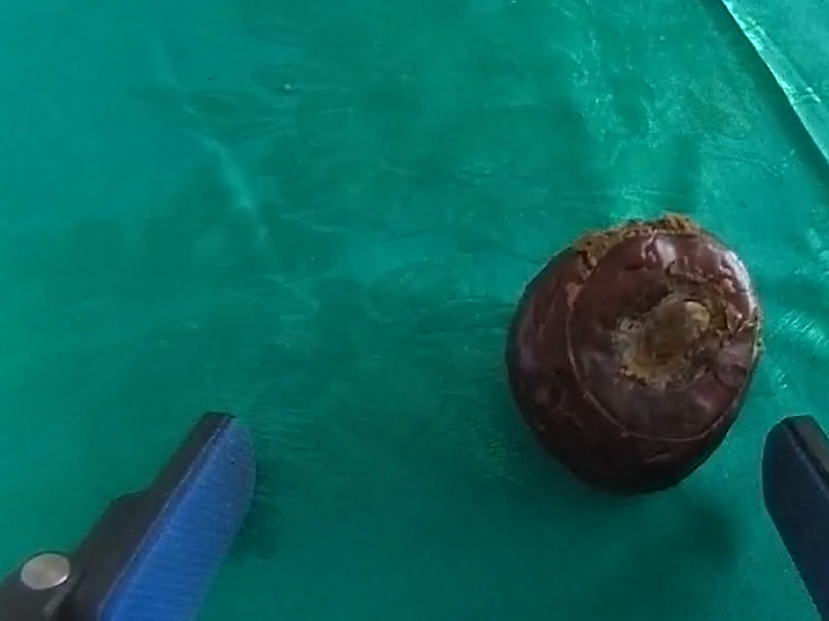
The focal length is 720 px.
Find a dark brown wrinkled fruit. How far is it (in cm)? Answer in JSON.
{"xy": [634, 337], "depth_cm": 10.8}
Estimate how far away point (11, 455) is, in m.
0.110
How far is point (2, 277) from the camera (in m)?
0.131
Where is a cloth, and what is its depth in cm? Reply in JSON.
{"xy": [228, 111], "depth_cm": 16.0}
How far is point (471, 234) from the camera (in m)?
0.143
